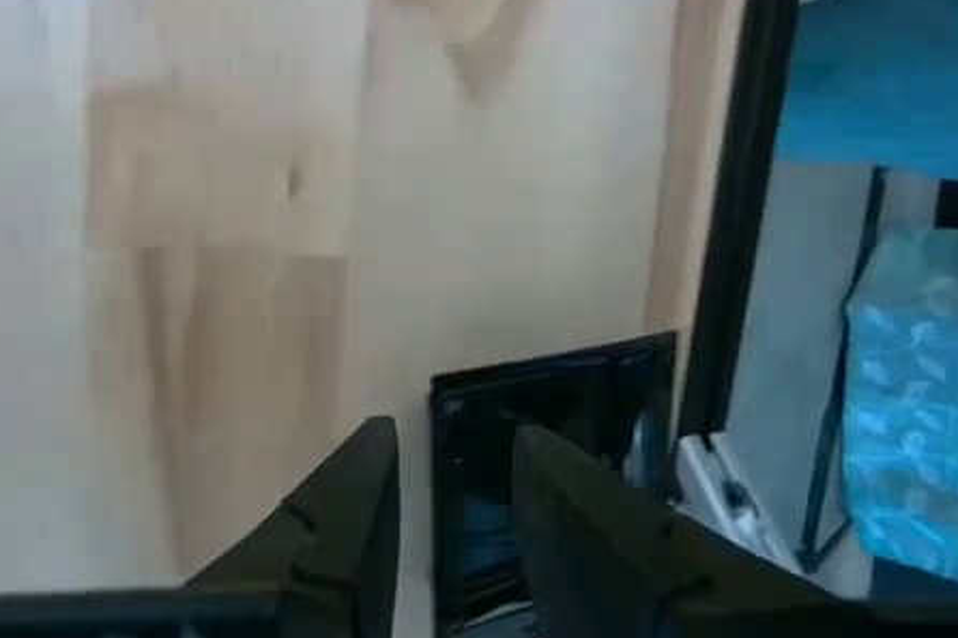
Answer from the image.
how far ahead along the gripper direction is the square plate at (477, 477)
2.7cm.
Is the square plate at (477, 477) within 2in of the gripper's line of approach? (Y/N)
Y.
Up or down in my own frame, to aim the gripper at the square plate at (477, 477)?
Down.
